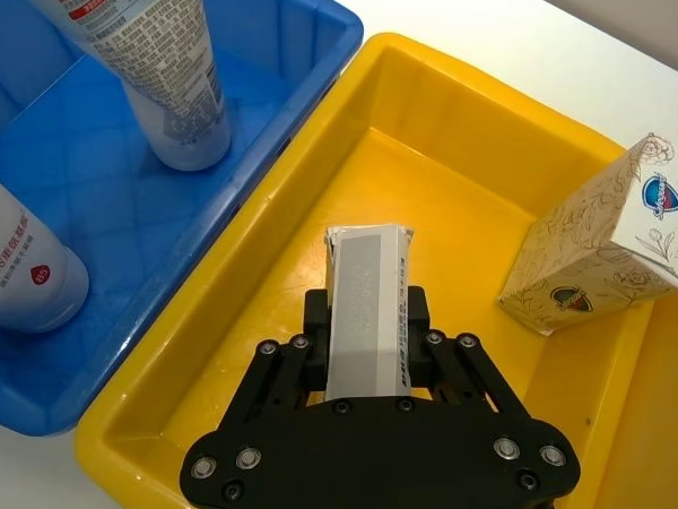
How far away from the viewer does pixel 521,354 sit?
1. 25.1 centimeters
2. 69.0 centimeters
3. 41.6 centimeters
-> 1
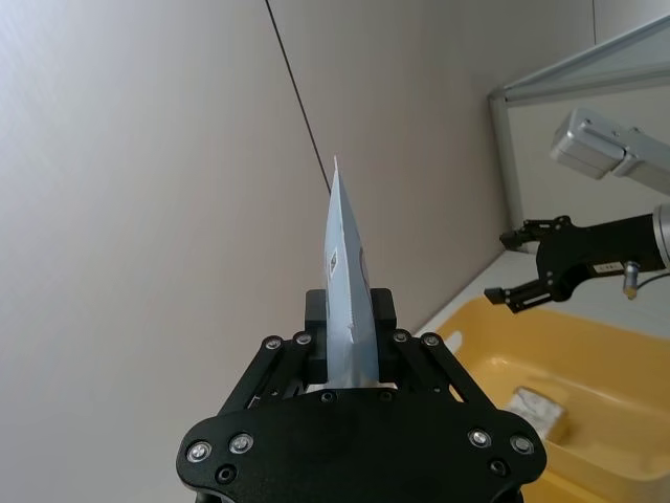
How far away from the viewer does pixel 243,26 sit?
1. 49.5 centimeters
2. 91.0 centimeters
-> 1
